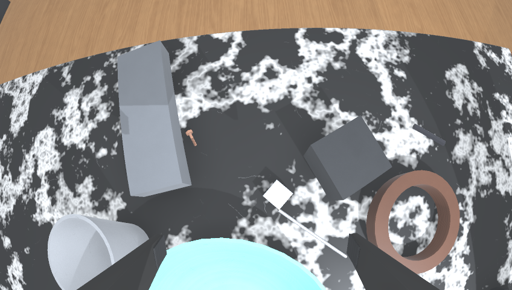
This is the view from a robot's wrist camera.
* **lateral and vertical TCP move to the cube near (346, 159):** Right 73 mm; up 27 mm.
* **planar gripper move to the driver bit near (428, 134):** Right 191 mm; up 44 mm.
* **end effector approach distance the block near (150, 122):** 134 mm.
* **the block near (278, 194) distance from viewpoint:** 237 mm.
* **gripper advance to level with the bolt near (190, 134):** 153 mm.
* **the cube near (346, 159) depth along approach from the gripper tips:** 88 mm.
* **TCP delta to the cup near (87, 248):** Left 167 mm; down 64 mm; forward 83 mm.
